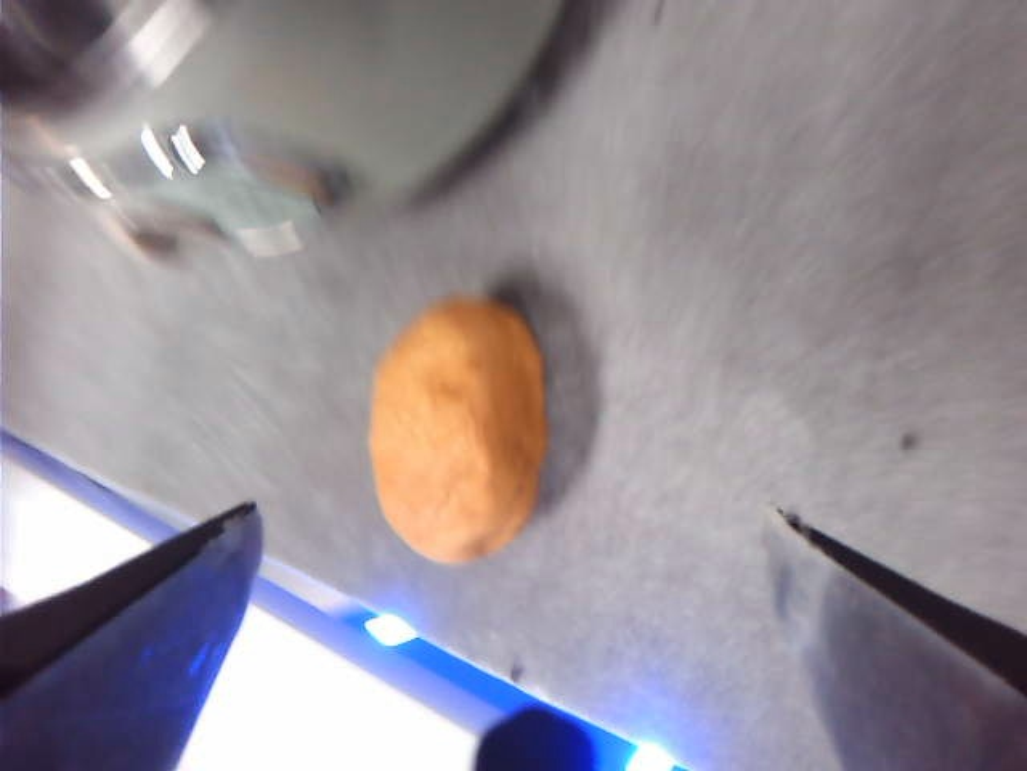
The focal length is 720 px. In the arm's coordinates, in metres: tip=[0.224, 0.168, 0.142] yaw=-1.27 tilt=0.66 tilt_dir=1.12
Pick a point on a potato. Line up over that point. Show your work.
Potato: pixel (461, 424)
Spot straight below the gripper: (714, 481)
Error right in the picture ≈ -0.071 m
Error up in the picture ≈ 0.019 m
Picture right, in the arm's axes = (cos(yaw), sin(yaw)) = (cos(-1.27), sin(-1.27)) = (0.296, -0.955)
Picture up, in the arm's axes = (-sin(yaw), cos(yaw)) = (0.955, 0.296)
Move = error right × picture right + error up × picture up = -0.071 × (0.296, -0.955) + 0.019 × (0.955, 0.296) = (-0.003, 0.073) m
Goal = tip + move = (0.224, 0.168) + (-0.003, 0.073) = (0.221, 0.241) m
Length of the move = √((-0.003)² + 0.073²) = 0.073 m
Lined up before the move (within 0.02 m)? 0.073 ≥ 0.02, so no
